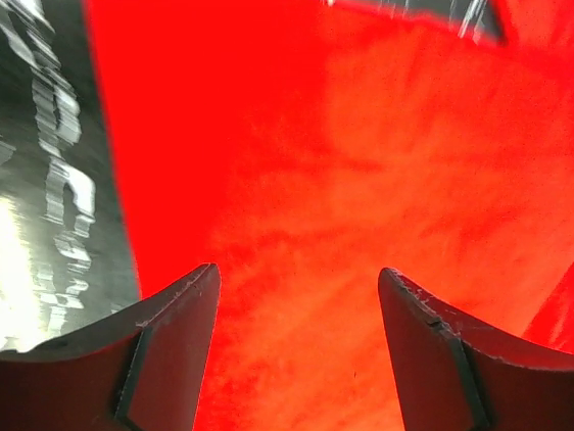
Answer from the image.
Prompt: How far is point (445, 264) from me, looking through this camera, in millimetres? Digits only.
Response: 370

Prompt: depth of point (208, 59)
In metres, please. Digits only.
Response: 0.254

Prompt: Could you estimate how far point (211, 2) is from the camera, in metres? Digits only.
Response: 0.250

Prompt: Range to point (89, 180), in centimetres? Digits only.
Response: 23.9

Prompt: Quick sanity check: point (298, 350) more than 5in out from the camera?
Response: Yes.

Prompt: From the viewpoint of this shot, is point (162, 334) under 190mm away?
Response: Yes.

